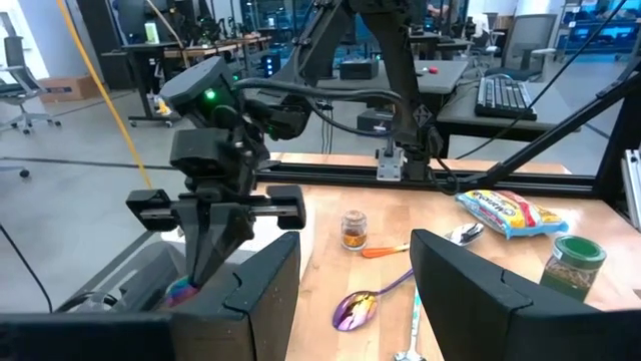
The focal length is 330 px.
The shiny spoon @ (355, 311) is how far from the camera? Report lengths in m.
=> 0.406m
For the next grasp on the shiny spoon @ (355, 311), shift left or shift right?
=> right
